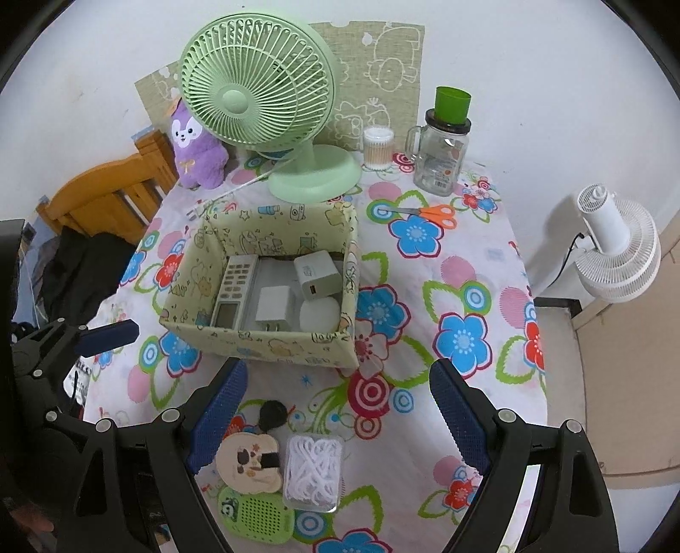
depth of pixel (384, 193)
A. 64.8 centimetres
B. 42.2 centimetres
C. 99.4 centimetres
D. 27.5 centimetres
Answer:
B
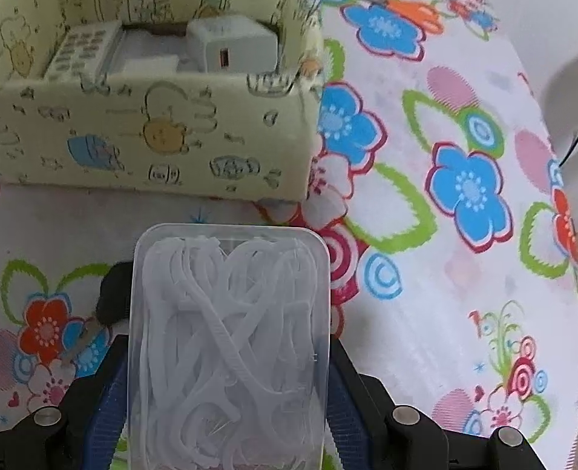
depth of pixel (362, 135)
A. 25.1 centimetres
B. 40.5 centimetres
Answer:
A
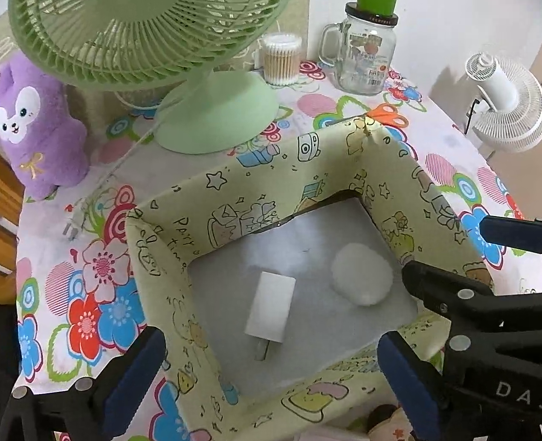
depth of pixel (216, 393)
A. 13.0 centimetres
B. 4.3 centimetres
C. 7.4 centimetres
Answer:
A
